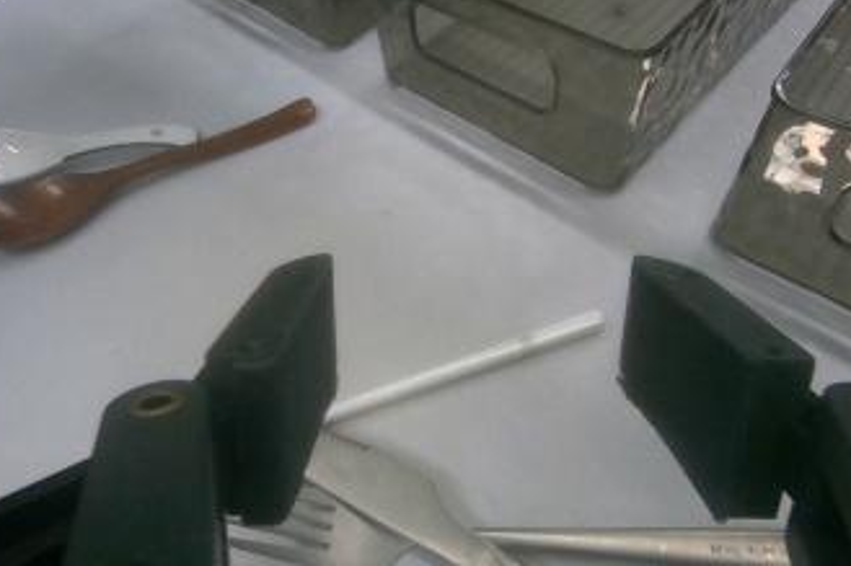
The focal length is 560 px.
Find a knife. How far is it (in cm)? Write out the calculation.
Location: (373, 482)
Opposite edges: (398, 533), (429, 476)
Apparent size = √((429 - 398)² + (533 - 476)²) = 65 px
Physical size ≈ 2.0 cm
Distance from the camera = focal length · physical size / apparent size = 560 · 2.0 / 65 = 17.2 cm
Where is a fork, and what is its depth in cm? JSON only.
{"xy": [327, 536], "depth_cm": 18.2}
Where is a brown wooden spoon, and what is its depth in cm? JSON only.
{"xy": [32, 210], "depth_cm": 26.5}
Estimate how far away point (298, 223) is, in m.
0.267
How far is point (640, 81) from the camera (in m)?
0.205
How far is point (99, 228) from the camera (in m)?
0.278
